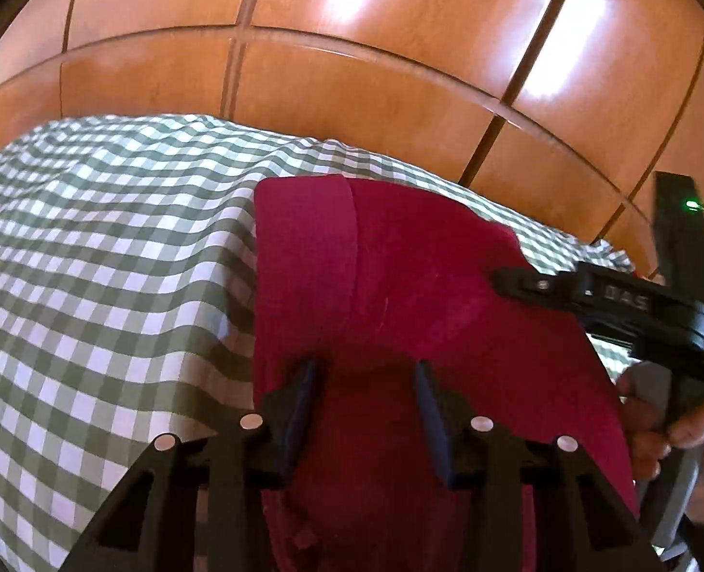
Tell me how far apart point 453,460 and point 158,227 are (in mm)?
234

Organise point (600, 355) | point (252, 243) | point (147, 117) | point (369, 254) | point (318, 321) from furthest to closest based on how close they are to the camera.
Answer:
point (147, 117) > point (600, 355) > point (252, 243) > point (369, 254) > point (318, 321)

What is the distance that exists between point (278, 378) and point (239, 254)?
10.0 cm

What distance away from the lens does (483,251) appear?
0.632 ft

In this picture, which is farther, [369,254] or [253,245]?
[253,245]

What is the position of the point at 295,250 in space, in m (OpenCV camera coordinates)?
(-0.029, -0.018, 0.147)

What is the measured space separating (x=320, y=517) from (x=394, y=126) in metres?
0.46

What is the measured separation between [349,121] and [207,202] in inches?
10.61

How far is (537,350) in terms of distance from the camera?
0.490 ft

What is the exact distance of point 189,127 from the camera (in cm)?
29.1

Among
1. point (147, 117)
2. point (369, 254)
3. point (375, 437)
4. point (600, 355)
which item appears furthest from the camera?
point (147, 117)

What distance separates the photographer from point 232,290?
0.536ft

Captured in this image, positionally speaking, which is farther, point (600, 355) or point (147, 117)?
point (147, 117)

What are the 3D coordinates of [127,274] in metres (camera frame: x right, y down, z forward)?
(-0.151, -0.009, 0.157)

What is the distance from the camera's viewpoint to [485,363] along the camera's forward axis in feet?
0.46

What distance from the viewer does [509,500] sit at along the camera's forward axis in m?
0.04

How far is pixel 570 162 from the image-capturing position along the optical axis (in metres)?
0.40

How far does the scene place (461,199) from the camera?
35.5cm

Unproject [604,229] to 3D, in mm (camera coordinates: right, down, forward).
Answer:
(594, -140, 501)

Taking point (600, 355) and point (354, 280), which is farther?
point (600, 355)

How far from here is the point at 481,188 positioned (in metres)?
0.47

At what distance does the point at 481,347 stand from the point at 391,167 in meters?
0.27

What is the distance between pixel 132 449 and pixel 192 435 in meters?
0.04
